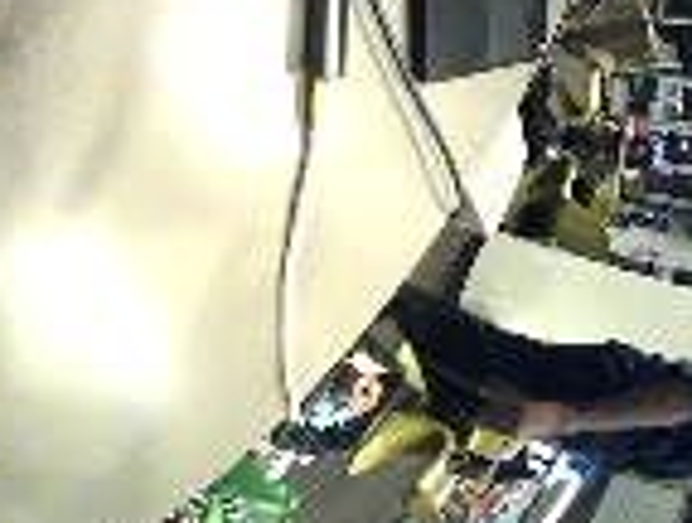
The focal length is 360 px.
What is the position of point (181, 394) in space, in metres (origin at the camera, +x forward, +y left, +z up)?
(0.207, 0.091, -0.084)

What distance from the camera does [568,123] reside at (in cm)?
265.4

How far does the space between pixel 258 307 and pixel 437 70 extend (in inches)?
8.01

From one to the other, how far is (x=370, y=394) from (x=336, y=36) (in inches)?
56.75

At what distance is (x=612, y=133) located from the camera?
8.528 ft

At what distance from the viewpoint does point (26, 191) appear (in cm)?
10.3

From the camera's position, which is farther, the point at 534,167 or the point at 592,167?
the point at 592,167

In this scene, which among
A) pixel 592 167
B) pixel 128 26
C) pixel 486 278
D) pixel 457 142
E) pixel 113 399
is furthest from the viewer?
pixel 592 167

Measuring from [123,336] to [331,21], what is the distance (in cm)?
18.5

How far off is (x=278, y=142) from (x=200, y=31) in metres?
0.071

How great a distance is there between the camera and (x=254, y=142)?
167mm

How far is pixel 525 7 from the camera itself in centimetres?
33.2

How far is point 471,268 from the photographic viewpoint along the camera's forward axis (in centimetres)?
228.1

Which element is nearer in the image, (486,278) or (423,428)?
(486,278)

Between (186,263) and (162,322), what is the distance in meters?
0.034

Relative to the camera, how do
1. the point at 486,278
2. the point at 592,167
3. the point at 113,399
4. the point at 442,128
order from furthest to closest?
the point at 592,167 → the point at 486,278 → the point at 442,128 → the point at 113,399

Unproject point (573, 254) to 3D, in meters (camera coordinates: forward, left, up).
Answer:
(2.225, -1.450, -0.058)

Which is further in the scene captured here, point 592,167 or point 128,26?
point 592,167

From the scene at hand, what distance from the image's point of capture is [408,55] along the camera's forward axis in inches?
8.90

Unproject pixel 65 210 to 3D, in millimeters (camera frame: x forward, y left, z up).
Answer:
(117, 108, 11)

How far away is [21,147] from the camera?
3.71 inches

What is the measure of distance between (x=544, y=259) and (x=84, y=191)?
2364 mm

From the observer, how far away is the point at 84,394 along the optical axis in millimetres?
160
